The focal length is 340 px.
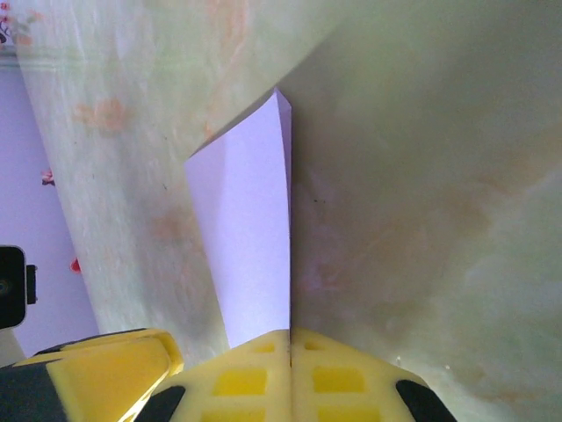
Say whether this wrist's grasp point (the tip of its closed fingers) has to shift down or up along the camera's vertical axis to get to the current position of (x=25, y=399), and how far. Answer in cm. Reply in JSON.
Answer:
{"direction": "down", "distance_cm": 3.1}

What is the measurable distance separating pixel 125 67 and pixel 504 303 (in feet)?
0.729

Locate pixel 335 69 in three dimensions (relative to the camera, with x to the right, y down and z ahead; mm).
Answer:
(14, -38, 90)

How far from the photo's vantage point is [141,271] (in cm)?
28.1

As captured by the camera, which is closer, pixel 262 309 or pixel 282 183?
pixel 282 183

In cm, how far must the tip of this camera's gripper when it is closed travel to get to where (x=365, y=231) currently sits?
3.7

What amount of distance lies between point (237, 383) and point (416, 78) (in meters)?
0.076

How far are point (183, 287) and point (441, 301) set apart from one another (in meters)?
0.169

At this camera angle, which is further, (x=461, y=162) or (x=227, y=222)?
(x=227, y=222)

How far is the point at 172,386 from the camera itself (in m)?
0.064

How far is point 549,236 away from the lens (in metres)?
0.062

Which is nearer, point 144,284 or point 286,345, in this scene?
point 286,345

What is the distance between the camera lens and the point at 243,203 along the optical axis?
0.444 ft

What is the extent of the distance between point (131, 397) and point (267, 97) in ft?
0.400

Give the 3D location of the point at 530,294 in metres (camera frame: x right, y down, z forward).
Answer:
(0.049, 0.016, 0.067)

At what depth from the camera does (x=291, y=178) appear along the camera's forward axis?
0.369ft

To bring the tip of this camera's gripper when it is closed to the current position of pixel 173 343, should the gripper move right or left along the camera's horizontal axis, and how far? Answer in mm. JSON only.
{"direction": "left", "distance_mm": 51}

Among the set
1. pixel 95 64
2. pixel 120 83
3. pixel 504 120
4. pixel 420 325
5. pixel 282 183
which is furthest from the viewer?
pixel 95 64

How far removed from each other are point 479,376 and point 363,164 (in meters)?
0.057

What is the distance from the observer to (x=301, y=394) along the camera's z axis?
6.1 centimetres

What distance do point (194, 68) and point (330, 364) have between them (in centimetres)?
12.7

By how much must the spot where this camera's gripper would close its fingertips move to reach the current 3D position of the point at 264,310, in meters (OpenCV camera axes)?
(-0.010, 0.005, 0.049)

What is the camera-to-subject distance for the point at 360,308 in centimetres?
10.2

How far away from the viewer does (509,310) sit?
7.0cm

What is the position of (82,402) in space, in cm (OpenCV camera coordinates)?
(-7.2, 6.8, 12.1)

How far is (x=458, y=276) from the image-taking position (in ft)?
0.252

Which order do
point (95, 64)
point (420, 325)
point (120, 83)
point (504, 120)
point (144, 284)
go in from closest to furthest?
point (504, 120) → point (420, 325) → point (120, 83) → point (95, 64) → point (144, 284)
